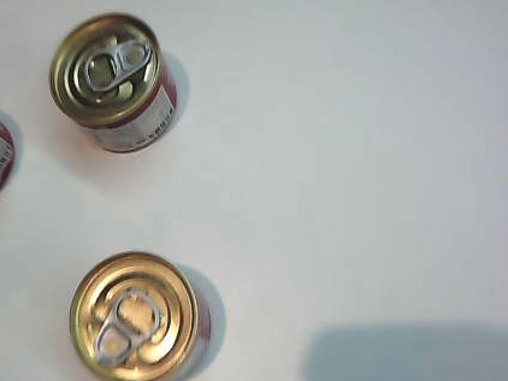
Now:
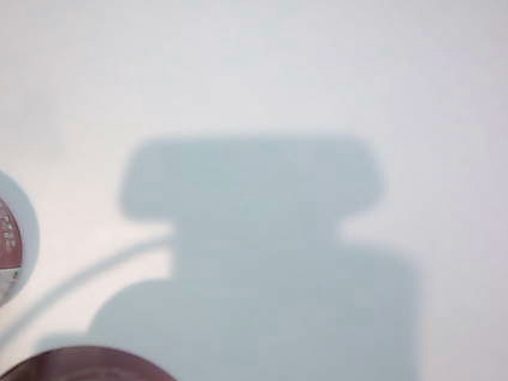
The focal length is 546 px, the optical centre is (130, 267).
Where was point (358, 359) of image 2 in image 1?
[442, 164]
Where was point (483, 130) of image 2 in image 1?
out of view
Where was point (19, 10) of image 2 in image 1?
out of view
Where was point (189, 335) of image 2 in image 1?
[299, 154]
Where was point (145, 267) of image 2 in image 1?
[265, 107]
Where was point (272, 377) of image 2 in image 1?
[367, 182]
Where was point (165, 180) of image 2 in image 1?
[283, 46]
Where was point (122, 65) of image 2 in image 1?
out of view
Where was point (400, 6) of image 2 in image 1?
out of view
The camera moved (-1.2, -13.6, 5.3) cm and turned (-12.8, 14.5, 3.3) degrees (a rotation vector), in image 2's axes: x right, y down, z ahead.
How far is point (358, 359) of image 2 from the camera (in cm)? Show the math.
In image 1: (442, 164)
Lens distortion: small
With the camera's turn undone = (442, 164) rotated by (12.8, -14.5, -3.3) degrees = (284, 34)
Parallax in y = 34 - 359 = -325 px
Pixels from centre = 34 - 267 = -233 px
Depth = (focal length · move down - pixels from centre · move ahead) / parallax = (546 · (-13.6) - (-233) · 5.3) / (-325) = (-7425.6 - (-1234.9)) / (-325) = -6190.7 / (-325) = 19.0 cm
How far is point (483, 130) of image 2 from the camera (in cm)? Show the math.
In image 1: out of view, so can't triangulate
Depth by eye ≈ 18.5 cm
